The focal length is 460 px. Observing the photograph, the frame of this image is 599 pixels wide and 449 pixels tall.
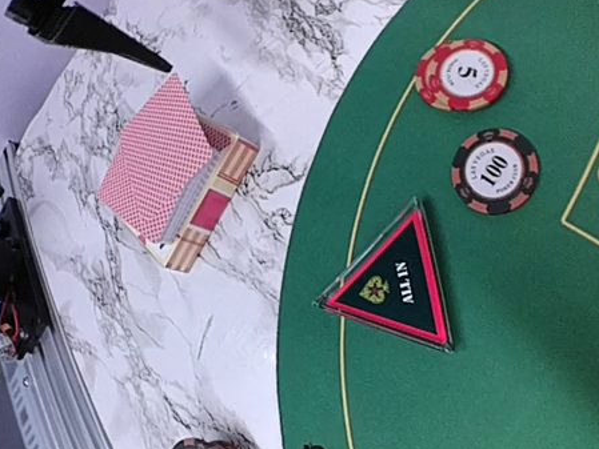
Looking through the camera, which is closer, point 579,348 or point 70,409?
point 579,348

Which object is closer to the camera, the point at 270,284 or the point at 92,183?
the point at 270,284

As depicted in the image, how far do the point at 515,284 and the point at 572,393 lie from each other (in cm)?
5.2

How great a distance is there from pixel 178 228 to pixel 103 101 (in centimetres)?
22.0

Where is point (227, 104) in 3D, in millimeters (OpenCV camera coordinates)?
(-48, -81, 302)

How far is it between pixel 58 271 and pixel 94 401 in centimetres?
13.2

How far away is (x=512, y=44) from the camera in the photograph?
0.202m

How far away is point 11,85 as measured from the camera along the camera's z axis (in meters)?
0.495

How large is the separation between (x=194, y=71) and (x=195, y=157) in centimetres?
11.8

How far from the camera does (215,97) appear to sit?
1.021 ft

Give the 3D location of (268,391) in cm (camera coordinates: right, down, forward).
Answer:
(-1.5, 8.7, 22.9)

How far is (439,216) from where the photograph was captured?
0.203 m

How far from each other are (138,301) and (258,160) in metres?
0.129

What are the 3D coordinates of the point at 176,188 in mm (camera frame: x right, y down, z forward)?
(-69, -20, 251)

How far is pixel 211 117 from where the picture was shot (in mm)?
308

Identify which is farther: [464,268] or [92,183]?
[92,183]

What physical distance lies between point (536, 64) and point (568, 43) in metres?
0.021

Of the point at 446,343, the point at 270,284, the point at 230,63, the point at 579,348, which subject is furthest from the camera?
the point at 230,63

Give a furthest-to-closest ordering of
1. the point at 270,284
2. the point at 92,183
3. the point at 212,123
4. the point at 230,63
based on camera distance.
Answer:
1. the point at 92,183
2. the point at 230,63
3. the point at 212,123
4. the point at 270,284

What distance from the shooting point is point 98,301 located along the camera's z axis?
0.328 metres

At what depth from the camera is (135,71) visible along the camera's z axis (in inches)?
15.09

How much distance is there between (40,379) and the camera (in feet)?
1.159

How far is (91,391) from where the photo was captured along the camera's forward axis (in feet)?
1.011
